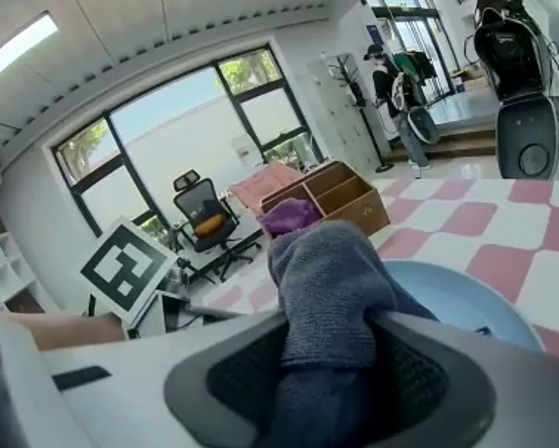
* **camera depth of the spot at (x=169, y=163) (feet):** 10
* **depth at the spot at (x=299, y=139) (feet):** 11
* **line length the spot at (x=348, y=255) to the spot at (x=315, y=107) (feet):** 11
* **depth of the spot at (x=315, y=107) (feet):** 10
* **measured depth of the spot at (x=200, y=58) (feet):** 9
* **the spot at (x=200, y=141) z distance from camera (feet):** 10
